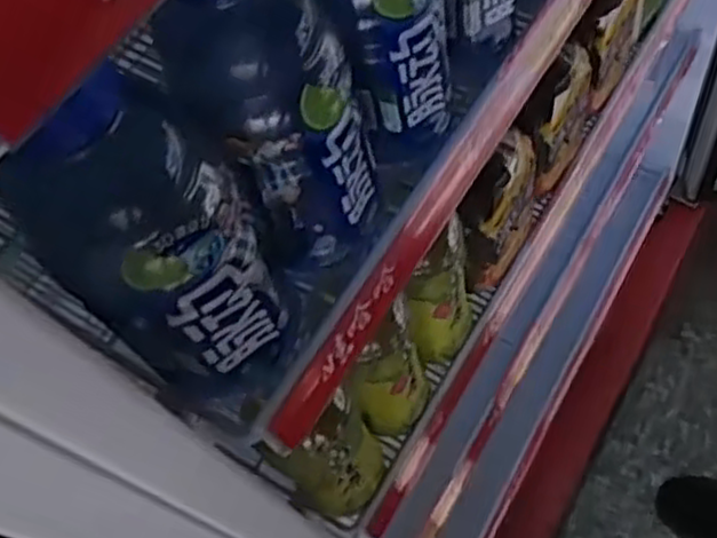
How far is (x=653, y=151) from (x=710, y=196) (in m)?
0.138

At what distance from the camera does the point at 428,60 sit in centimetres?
37.7

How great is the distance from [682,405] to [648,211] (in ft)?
1.172

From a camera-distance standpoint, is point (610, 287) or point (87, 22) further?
point (610, 287)

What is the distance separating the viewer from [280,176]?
335 mm

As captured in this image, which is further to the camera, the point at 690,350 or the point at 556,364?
the point at 690,350

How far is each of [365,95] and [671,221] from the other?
42.29 inches

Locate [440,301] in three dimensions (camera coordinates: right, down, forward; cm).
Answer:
(5.8, 2.2, 57.2)

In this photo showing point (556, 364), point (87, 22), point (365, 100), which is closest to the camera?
point (87, 22)

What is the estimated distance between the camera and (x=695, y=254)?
1.502 m

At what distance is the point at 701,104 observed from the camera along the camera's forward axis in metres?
1.155

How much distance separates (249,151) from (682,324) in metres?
1.341

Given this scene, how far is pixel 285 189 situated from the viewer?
13.48 inches

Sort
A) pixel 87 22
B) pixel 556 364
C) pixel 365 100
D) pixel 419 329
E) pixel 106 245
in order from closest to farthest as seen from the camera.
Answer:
pixel 87 22
pixel 106 245
pixel 365 100
pixel 419 329
pixel 556 364

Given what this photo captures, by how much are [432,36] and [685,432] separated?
1.206 m

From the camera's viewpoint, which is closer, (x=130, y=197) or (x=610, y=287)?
(x=130, y=197)

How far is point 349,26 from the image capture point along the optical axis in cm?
33.7

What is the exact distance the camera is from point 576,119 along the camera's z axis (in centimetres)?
65.2

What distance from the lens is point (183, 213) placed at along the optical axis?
29.5 centimetres

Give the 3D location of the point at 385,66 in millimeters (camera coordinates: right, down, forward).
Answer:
(12, -91, 362)

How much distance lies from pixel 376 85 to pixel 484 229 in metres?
0.227

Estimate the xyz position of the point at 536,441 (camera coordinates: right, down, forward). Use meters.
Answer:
(0.265, 0.252, 1.224)

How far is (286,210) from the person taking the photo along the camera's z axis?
1.187ft
